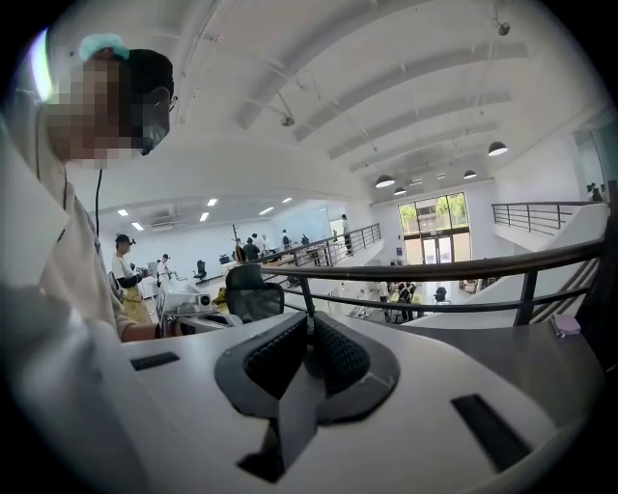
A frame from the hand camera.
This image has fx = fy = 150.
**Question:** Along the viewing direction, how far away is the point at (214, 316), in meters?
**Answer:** 0.212m

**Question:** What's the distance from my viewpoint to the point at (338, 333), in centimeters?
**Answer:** 7.8cm

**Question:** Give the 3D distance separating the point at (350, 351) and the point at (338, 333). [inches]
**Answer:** 0.5in

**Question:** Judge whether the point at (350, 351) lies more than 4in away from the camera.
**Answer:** nope

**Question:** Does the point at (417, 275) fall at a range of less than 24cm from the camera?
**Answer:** nope

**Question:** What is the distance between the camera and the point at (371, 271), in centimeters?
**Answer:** 74.5cm

